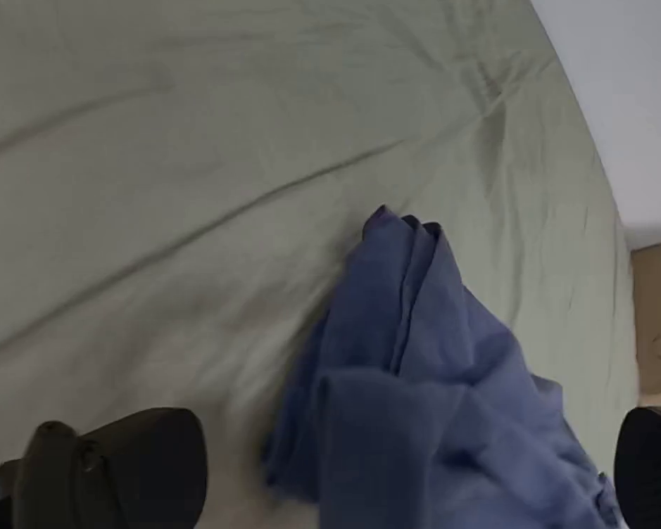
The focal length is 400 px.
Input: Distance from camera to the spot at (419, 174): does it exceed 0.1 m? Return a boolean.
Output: true
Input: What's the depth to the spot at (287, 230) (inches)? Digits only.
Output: 6.5
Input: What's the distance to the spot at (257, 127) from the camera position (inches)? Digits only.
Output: 6.5
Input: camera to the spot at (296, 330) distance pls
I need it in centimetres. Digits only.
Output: 15.9
